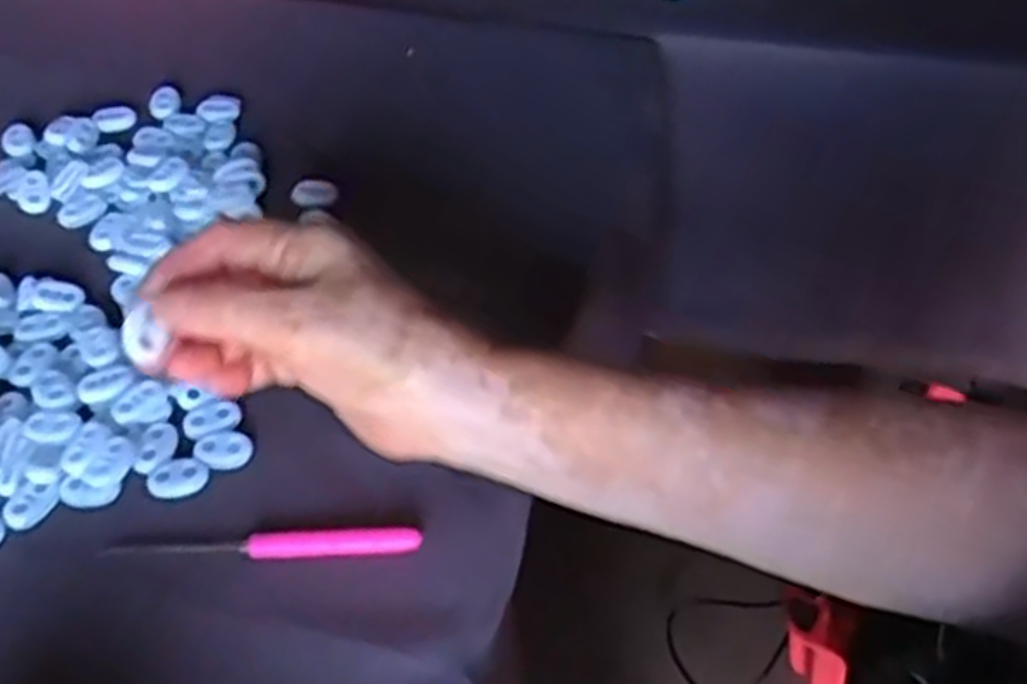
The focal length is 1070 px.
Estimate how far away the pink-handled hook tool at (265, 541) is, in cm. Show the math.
Edges: (109, 553), (423, 541)
Physical size across the line of sight ≈ 11.7 cm
Size in pixels = √((423 − 109)² + (553 − 541)²) = 314 px
Distance = focal length × physical size ÷ size in pixels = 1070 × 11.7 ÷ 314 = 39.9 cm
